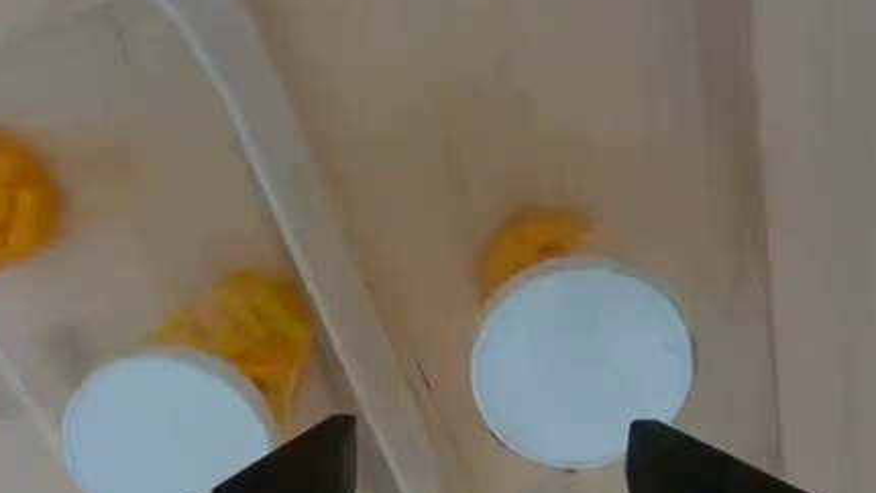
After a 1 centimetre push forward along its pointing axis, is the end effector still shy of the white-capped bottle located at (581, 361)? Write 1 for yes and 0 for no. 1
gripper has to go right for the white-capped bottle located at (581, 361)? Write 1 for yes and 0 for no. 1
